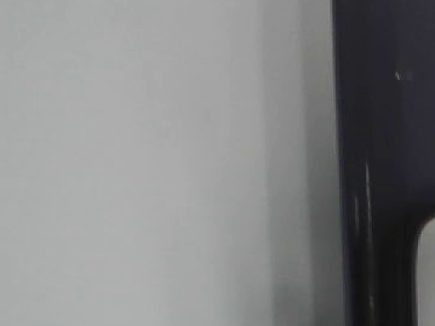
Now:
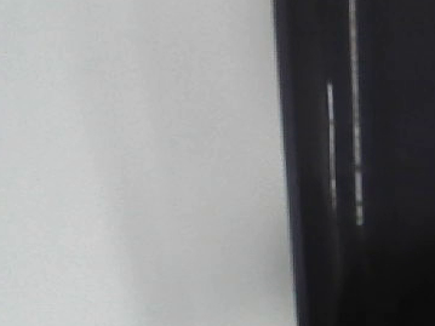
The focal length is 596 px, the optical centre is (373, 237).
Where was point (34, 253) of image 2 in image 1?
[84, 231]
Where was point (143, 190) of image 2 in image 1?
[169, 182]
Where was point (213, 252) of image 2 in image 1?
[220, 226]
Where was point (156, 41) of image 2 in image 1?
[182, 78]
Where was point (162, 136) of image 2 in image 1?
[185, 142]
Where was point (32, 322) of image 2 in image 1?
[79, 286]
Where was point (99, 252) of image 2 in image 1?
[135, 229]
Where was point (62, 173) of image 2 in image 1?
[109, 171]
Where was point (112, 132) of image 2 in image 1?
[148, 141]
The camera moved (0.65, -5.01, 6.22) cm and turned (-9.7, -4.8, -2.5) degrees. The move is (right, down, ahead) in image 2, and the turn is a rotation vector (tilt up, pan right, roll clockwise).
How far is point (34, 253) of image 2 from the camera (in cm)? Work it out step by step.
In image 1: (84, 231)
Lens distortion: small
With the camera's turn undone = (84, 231) rotated by (9.7, 4.8, 2.5) degrees = (142, 120)
Parallax in y = 120 - 253 = -133 px
Pixels from centre = 120 - 237 = -117 px
Depth = (focal length * move down - pixels from centre * move ahead) / parallax = (596 * (-5.01) - (-117) * 6.22) / (-133) = (-2985.96 - (-727.74)) / (-133) = -2258.22 / (-133) = 17.0 cm
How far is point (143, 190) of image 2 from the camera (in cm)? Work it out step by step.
In image 1: (169, 182)
Lens distortion: small
With the camera's turn undone = (169, 182) rotated by (9.7, 4.8, 2.5) degrees = (223, 72)
Parallax in y = 72 - 190 = -118 px
Pixels from centre = 72 - 237 = -165 px
Depth = (focal length * move down - pixels from centre * move ahead) / parallax = (596 * (-5.01) - (-165) * 6.22) / (-118) = (-2985.96 - (-1026.3)) / (-118) = -1959.66 / (-118) = 16.6 cm
